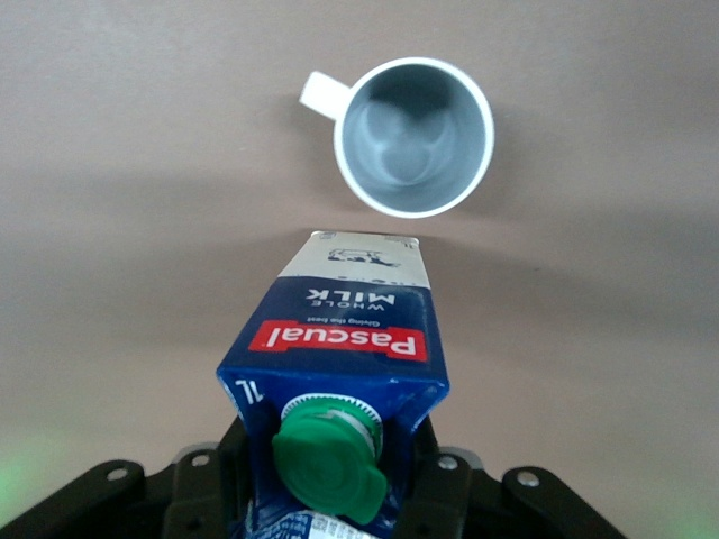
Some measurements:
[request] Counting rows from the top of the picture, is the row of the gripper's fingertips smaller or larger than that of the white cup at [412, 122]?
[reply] Larger
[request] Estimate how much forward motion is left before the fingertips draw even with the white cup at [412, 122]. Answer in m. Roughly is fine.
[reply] Approx. 0.16 metres
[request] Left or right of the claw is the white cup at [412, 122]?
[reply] Right
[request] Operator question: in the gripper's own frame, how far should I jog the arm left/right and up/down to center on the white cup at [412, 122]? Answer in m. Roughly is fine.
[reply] Right: 0.05 metres, then up: 0.16 metres
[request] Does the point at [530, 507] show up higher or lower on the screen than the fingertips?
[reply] Lower
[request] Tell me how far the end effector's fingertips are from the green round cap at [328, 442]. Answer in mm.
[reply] Approx. 53 millimetres
